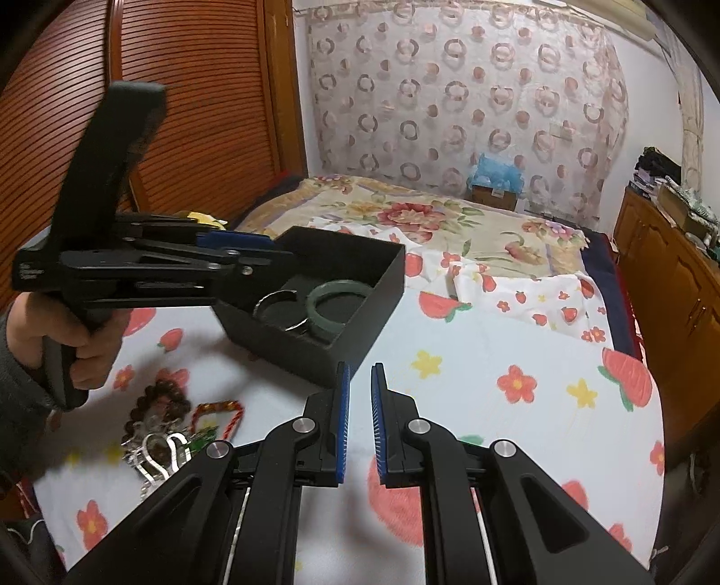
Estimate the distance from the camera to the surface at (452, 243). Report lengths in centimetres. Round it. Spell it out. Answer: Ninety-one centimetres
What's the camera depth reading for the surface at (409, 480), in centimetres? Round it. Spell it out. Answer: Six centimetres
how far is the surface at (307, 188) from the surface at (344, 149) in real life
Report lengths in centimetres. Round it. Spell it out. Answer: One hundred three centimetres
